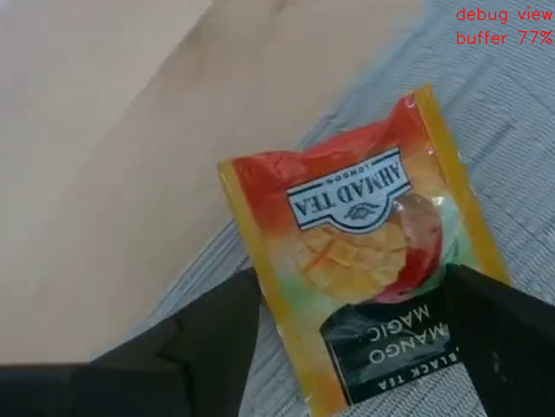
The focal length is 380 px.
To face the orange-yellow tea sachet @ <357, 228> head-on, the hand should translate 1 mm right and 20 mm up.
